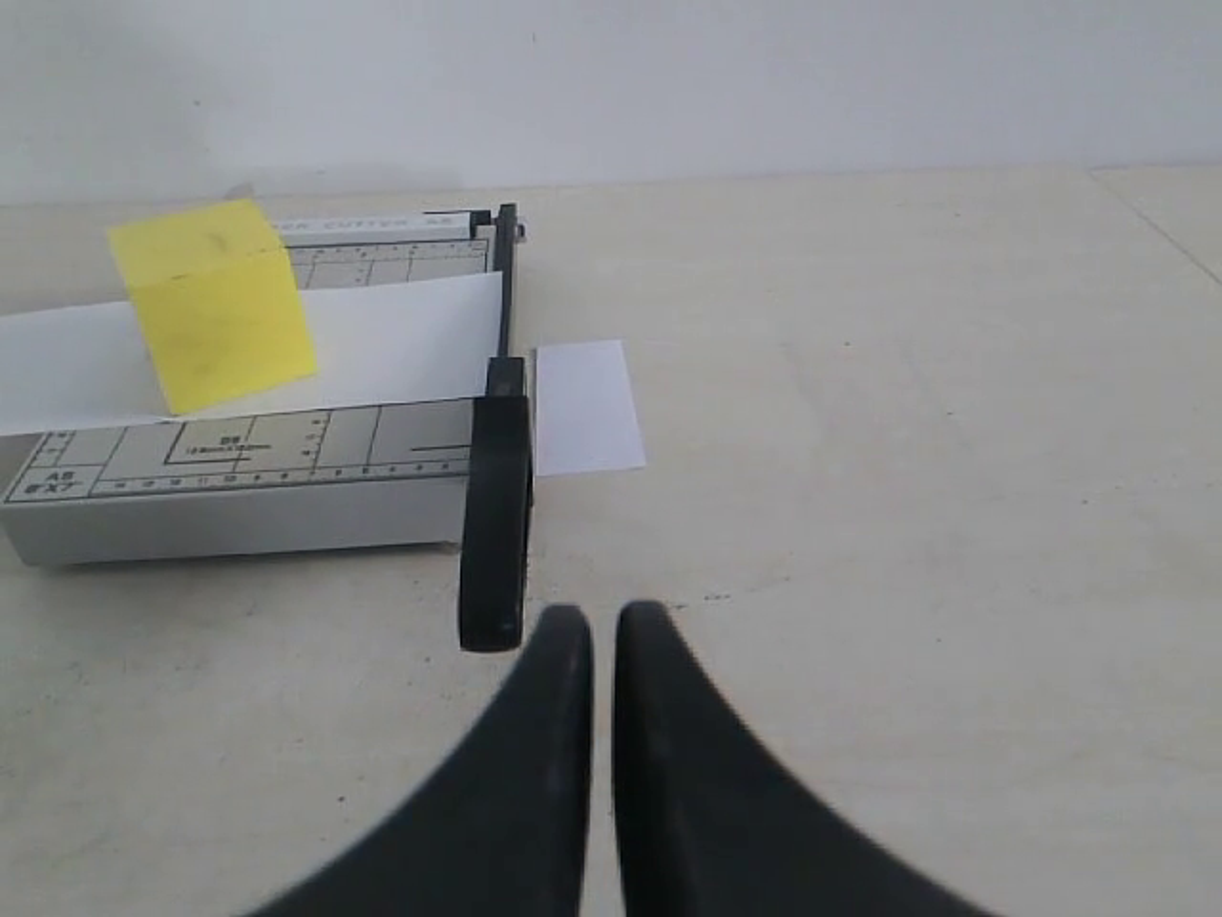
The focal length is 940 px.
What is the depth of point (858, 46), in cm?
60.7
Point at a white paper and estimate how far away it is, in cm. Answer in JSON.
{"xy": [384, 344], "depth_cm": 42.5}
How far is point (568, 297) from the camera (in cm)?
53.2
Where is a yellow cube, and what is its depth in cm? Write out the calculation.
Position in the image: (212, 304)
Opposite edges: (187, 210), (242, 397)
Span in the image = √((242 - 187)² + (397 - 210)²) = 195 px
Real span ≈ 8.2 cm
Depth = focal length · real span / span in the image = 940 · 8.2 / 195 = 39.5 cm
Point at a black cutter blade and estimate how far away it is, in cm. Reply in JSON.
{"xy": [501, 469], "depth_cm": 29.8}
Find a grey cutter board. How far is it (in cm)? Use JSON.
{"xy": [231, 488], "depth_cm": 34.9}
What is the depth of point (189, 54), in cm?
59.9
